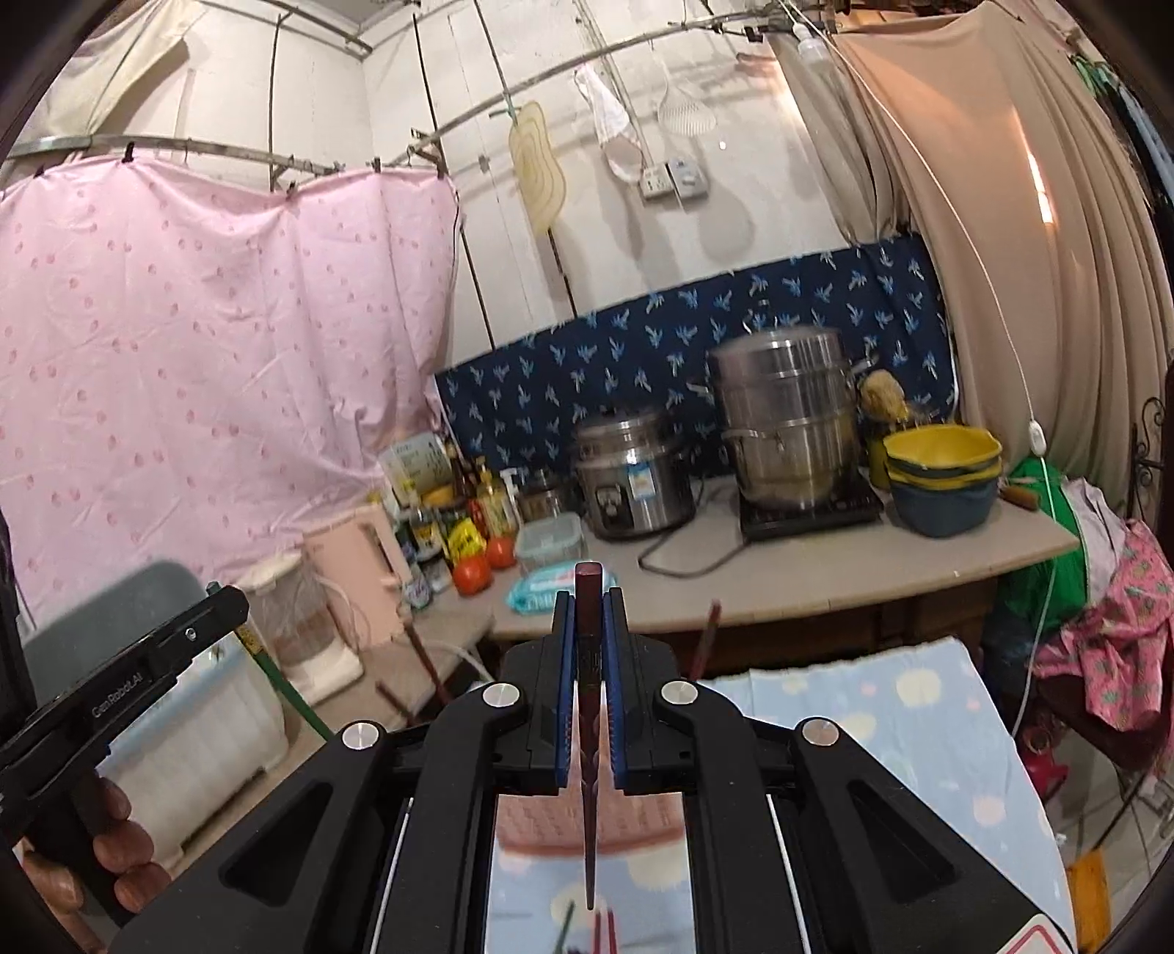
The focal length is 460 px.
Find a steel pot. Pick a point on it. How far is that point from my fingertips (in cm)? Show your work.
Where the fingertips would meet: pixel (594, 619), depth ≈ 12.9 cm
Steel pot: pixel (633, 475), depth ≈ 93.4 cm
Ahead = object depth - fingertip depth = 93.4 - 12.9 = 80.5 cm
Right of the fingertips ≈ 8.8 cm
Down from the fingertips ≈ -7.4 cm
Distance = √(ahead² + right² + down²) = √(80.5² + 8.8² + (-7.4)²) = 81.3 cm
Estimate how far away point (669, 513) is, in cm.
97.7
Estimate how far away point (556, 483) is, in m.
1.21
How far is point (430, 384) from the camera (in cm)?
131.6
